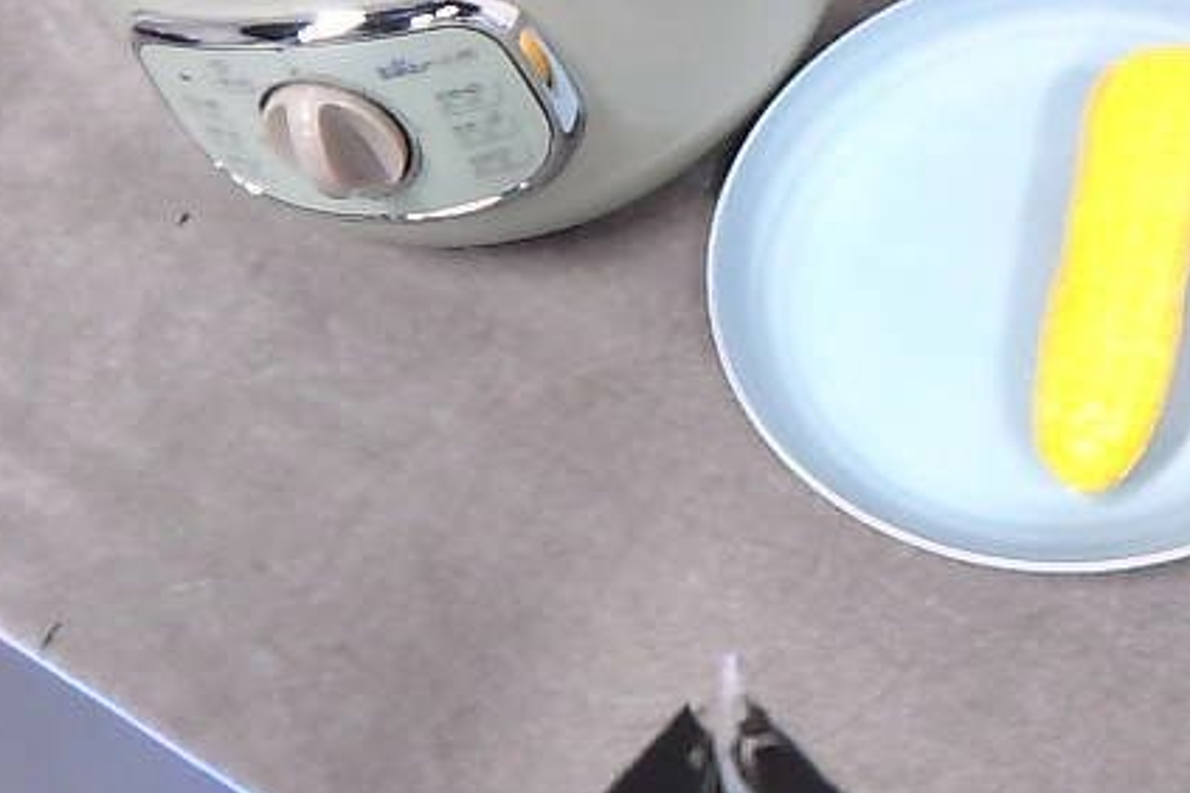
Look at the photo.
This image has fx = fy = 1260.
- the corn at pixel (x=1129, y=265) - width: 33 millimeters
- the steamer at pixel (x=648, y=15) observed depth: 343 millimeters
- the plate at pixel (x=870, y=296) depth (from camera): 382 millimeters
